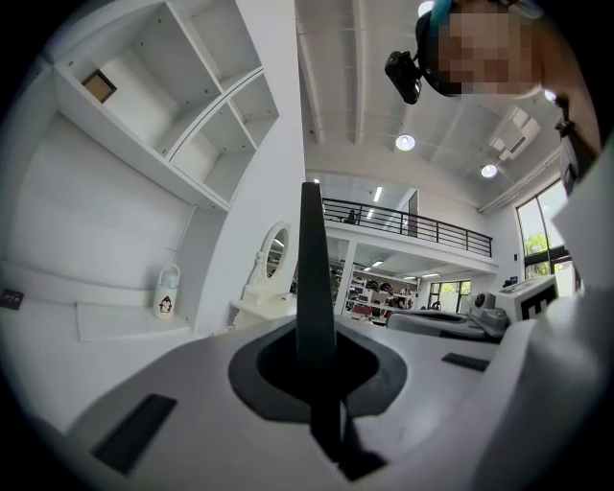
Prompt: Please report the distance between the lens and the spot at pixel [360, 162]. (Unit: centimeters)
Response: About 448.1 cm from the camera.

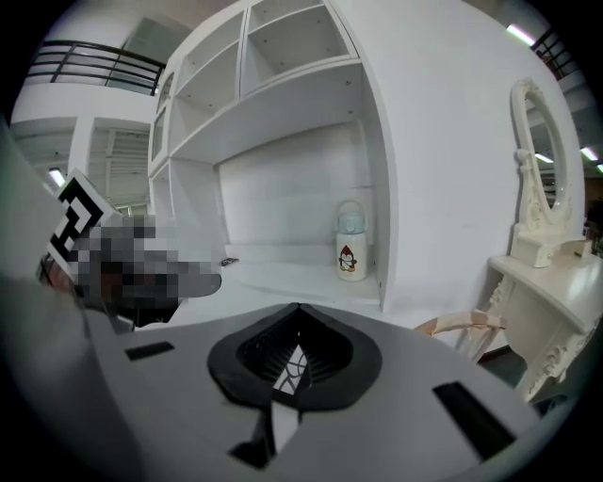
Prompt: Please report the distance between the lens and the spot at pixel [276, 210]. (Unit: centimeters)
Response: About 57.2 cm from the camera.

